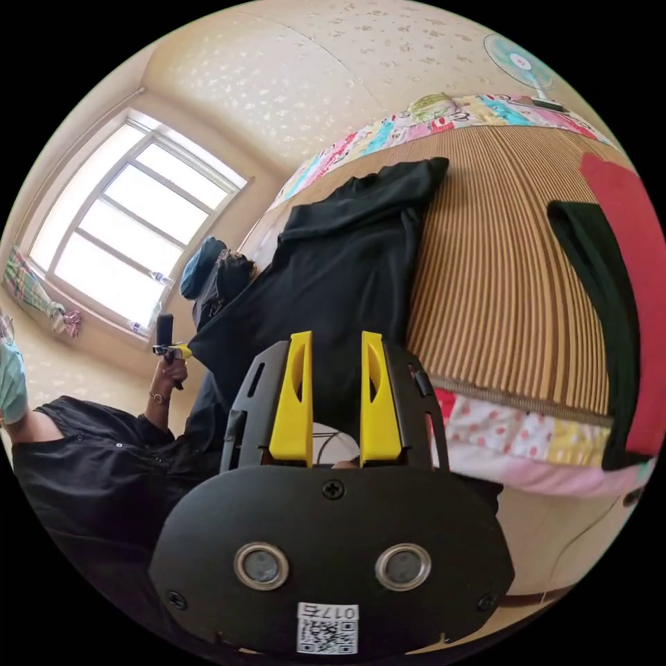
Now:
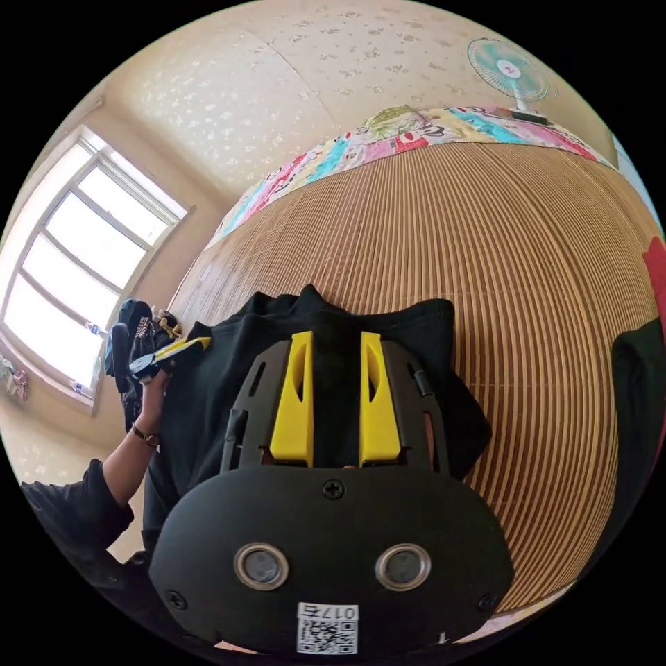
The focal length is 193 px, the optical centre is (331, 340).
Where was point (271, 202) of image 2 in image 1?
[330, 171]
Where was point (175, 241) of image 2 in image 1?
[237, 207]
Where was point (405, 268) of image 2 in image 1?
hidden
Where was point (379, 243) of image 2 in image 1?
hidden
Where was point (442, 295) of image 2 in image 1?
[438, 205]
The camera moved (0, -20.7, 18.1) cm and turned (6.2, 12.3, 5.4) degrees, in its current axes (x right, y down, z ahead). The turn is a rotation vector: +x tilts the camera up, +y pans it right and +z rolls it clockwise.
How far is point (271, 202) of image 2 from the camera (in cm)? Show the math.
Same point in image 1: (330, 171)
Lens distortion: too large to triangulate
Depth by eye ≈ 72.0 cm
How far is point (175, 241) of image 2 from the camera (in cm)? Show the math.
Same point in image 1: (237, 207)
Lens distortion: too large to triangulate
Depth by eye ≈ 132.9 cm
